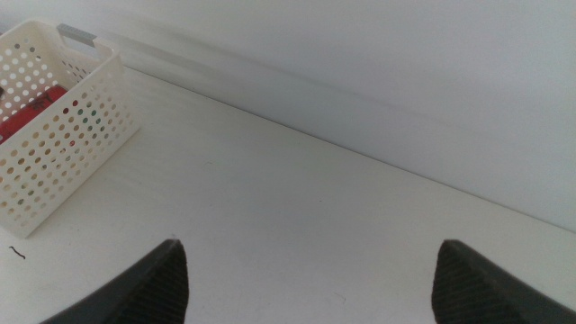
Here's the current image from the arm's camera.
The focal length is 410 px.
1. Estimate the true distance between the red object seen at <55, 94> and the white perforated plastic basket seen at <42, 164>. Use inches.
The real-world distance between the red object seen at <55, 94> and the white perforated plastic basket seen at <42, 164> is approximately 8.1 in.
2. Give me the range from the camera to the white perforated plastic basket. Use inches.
The distance from the camera to the white perforated plastic basket comes out to 19.8 in.
